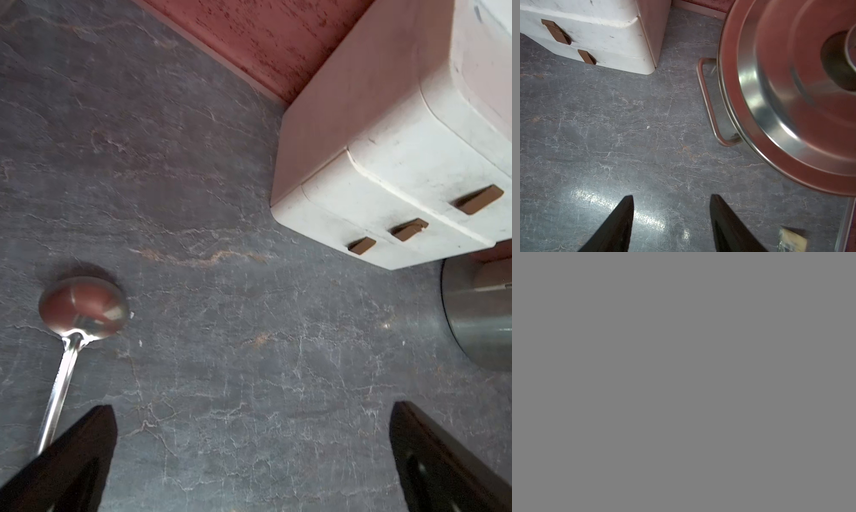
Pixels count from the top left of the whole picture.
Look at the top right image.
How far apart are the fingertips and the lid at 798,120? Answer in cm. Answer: The lid at 798,120 is 14.8 cm away.
